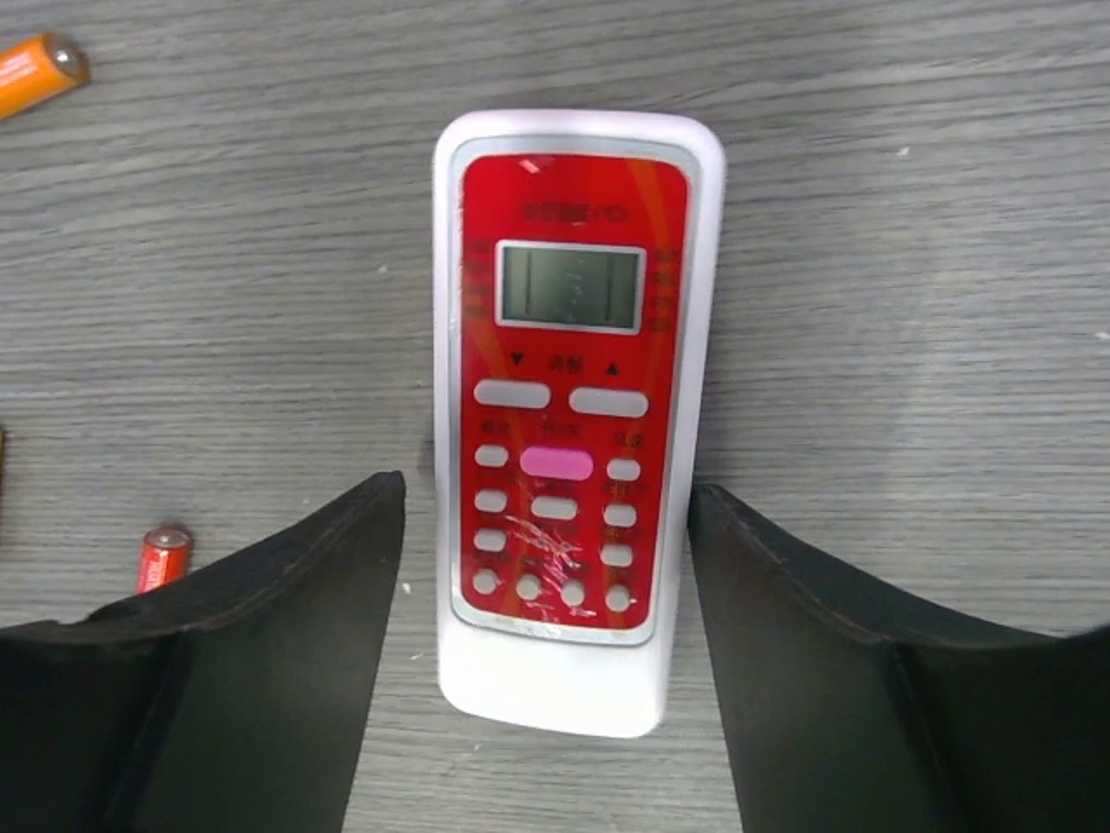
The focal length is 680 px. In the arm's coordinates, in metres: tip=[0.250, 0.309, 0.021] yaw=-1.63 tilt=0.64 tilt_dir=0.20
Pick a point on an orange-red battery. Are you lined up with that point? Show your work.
Orange-red battery: at (167, 545)
Going straight down, the gripper lands at: (544, 497)
Error right in the picture ≈ -0.095 m
Error up in the picture ≈ -0.019 m
Picture right, in the arm's axes = (cos(yaw), sin(yaw)) = (cos(-1.63), sin(-1.63)) = (-0.059, -0.998)
Picture up, in the arm's axes = (-sin(yaw), cos(yaw)) = (0.998, -0.059)
Move = error right × picture right + error up × picture up = -0.095 × (-0.059, -0.998) + (-0.019) × (0.998, -0.059) = (-0.013, 0.096) m
Target = tip + move = (0.250, 0.309) + (-0.013, 0.096) = (0.237, 0.405) m
Distance to move = √((-0.013)² + 0.096²) = 0.097 m
Lined up (within 0.02 m)? 0.097 ≥ 0.02, so no
